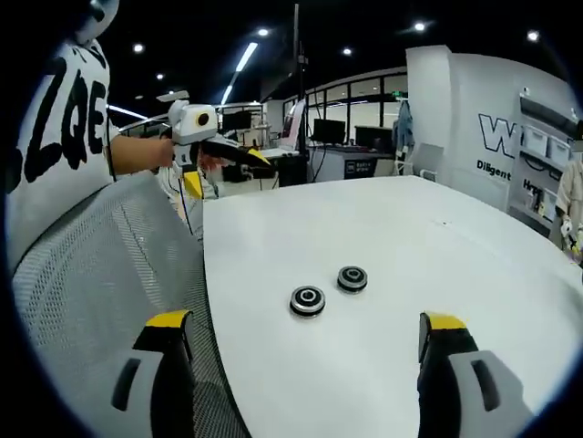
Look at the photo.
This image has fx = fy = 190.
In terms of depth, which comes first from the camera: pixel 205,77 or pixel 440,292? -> pixel 440,292
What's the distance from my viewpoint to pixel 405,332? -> roughly 19 cm
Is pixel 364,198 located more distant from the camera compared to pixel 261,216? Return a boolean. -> true
